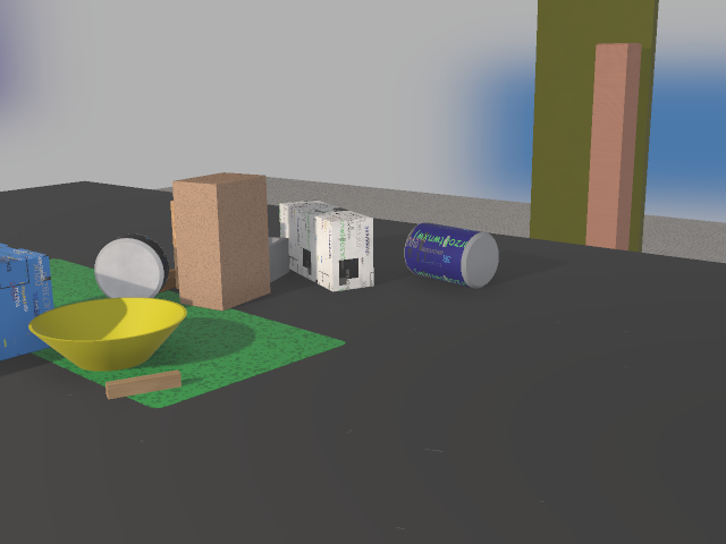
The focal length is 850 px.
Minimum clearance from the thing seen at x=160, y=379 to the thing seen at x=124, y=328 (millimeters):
37
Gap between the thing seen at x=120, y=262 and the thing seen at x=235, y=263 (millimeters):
15
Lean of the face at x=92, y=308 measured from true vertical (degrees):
42
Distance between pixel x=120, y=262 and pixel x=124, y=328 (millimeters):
152
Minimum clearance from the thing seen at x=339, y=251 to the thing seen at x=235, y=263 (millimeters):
73
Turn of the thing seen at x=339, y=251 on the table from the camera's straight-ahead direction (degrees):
27
